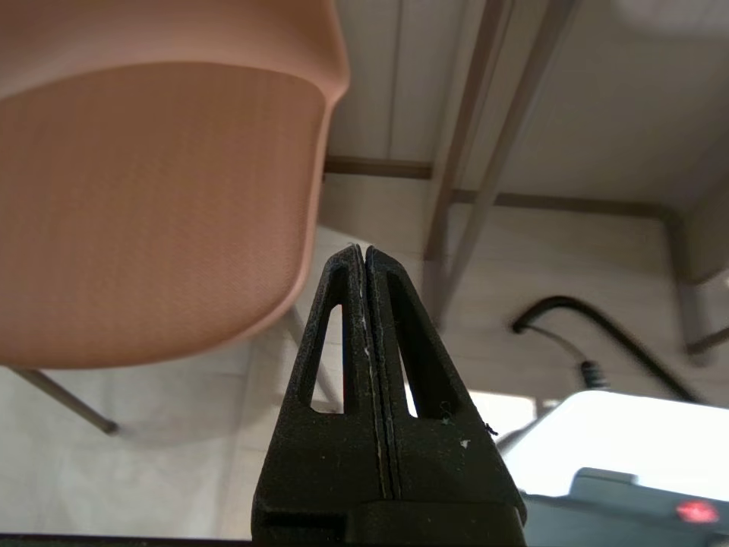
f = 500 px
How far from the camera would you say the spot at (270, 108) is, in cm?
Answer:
53.7 cm
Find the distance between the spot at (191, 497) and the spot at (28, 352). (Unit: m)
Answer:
0.505 m
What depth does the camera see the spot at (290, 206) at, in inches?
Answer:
19.2 in
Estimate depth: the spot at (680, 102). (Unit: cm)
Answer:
77.5 cm
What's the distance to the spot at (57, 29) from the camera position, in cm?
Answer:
54.7 cm
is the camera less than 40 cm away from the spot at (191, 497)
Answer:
No
